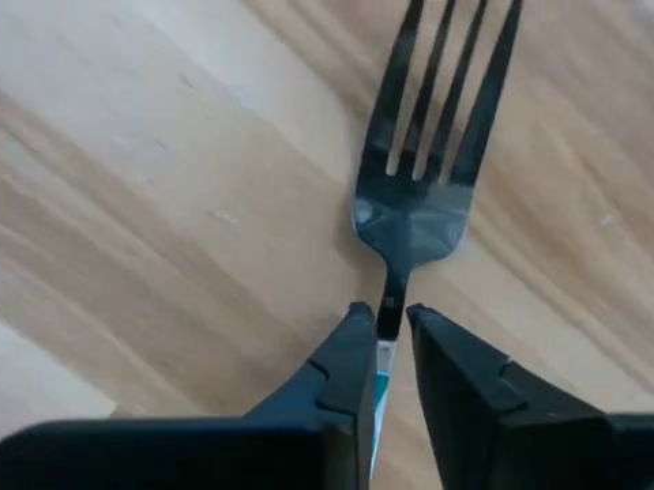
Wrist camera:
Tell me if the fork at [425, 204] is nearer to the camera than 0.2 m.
yes
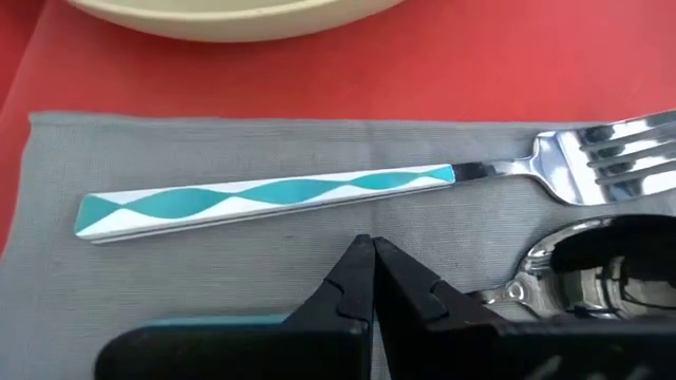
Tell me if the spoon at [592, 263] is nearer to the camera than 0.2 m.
yes
